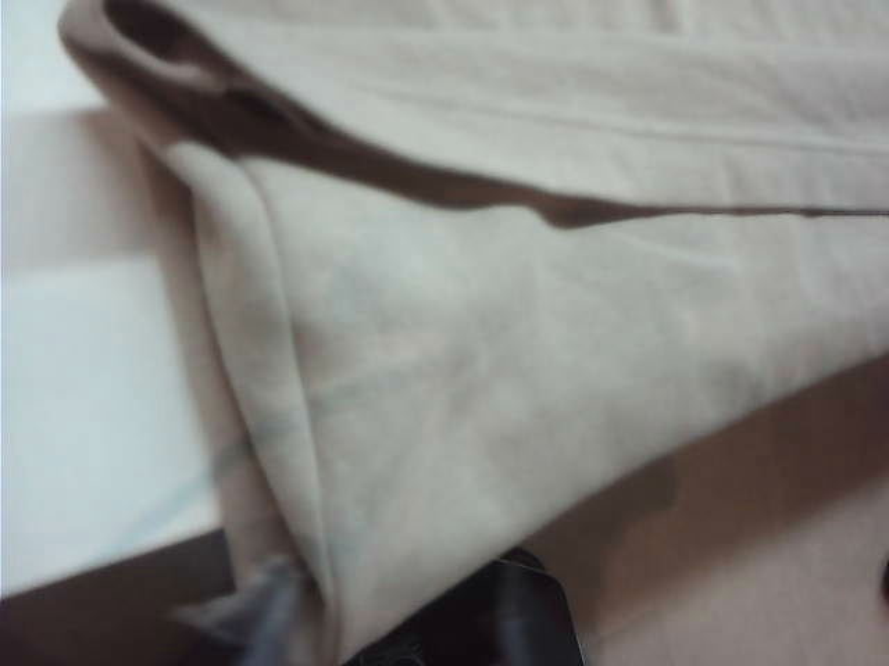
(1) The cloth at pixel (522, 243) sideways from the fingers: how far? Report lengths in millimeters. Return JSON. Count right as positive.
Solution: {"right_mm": 25}
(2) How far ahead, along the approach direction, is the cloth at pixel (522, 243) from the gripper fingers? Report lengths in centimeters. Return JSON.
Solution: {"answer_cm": 8.2}
